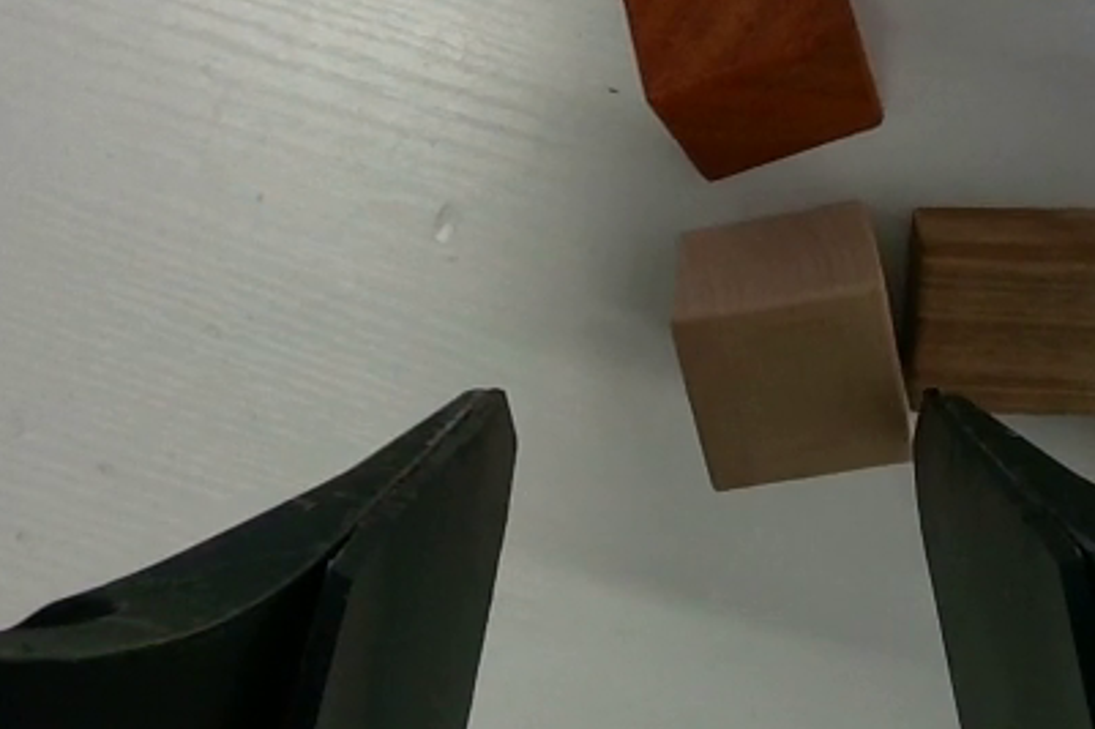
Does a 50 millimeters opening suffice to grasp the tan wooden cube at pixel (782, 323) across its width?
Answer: yep
